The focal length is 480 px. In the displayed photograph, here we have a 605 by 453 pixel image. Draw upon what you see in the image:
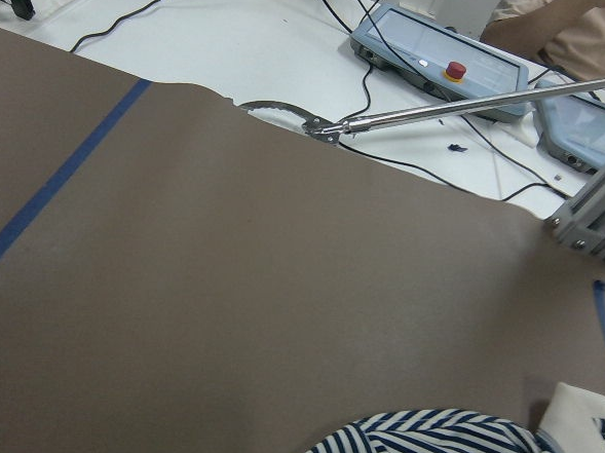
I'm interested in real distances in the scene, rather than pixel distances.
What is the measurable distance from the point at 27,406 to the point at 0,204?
0.411 ft

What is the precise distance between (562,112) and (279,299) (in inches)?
28.36

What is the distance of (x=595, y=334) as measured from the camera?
1.130 feet

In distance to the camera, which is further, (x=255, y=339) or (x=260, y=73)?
(x=260, y=73)

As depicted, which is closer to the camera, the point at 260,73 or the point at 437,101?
the point at 260,73

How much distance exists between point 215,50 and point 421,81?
31.8 cm

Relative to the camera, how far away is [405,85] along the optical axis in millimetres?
762

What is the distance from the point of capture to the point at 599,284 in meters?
0.383

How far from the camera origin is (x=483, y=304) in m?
0.332

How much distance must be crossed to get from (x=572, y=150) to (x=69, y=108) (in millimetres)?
683

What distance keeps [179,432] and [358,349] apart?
11.0 centimetres

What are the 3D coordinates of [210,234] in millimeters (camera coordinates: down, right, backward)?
(5, -59, -305)

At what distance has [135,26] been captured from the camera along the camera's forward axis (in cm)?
66.1

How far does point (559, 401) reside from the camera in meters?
0.281

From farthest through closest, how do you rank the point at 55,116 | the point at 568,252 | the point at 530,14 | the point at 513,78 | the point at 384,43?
1. the point at 530,14
2. the point at 513,78
3. the point at 384,43
4. the point at 568,252
5. the point at 55,116

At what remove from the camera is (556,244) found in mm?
400

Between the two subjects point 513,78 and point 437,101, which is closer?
point 437,101

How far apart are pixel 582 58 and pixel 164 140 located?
1104 mm

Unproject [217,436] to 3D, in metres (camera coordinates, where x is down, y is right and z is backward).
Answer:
(0.099, -0.040, -0.224)

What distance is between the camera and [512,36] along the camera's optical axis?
106.2cm

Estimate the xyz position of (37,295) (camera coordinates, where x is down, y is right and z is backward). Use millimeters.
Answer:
(35, -136, -246)

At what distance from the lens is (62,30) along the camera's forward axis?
605mm

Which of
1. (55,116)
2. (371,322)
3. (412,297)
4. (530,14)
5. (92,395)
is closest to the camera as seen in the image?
(92,395)
